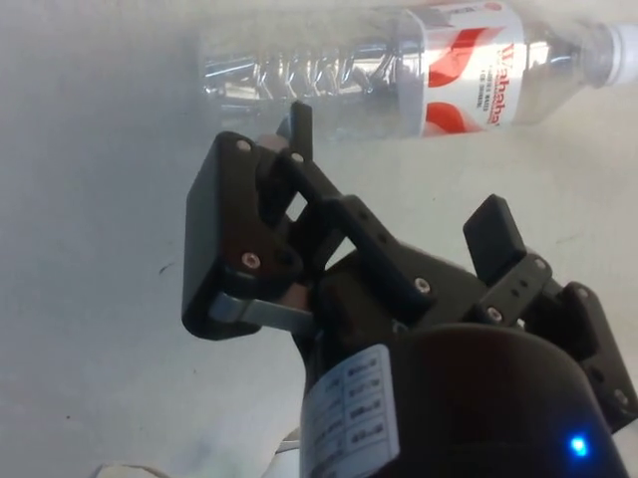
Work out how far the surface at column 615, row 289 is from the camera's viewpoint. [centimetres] 50.4
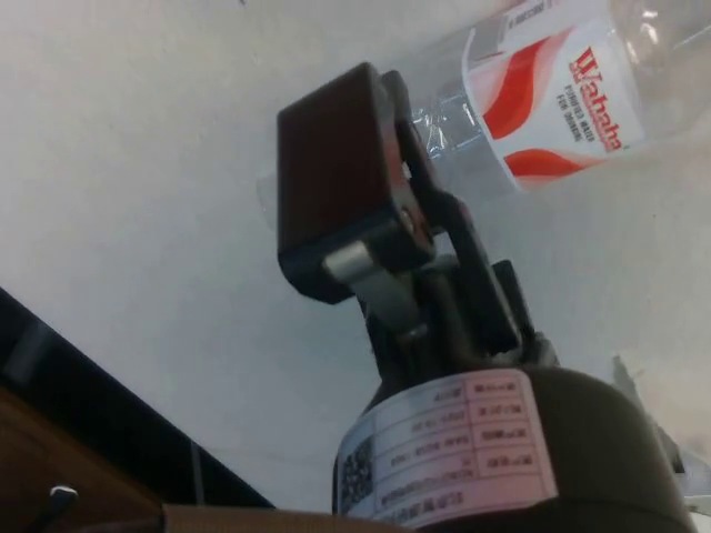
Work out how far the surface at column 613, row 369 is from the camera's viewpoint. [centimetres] 43.8
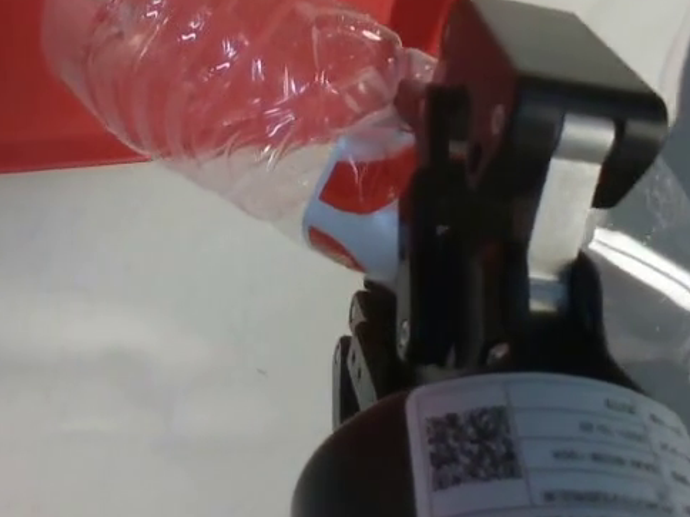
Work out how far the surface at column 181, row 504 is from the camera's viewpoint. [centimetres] 59.5
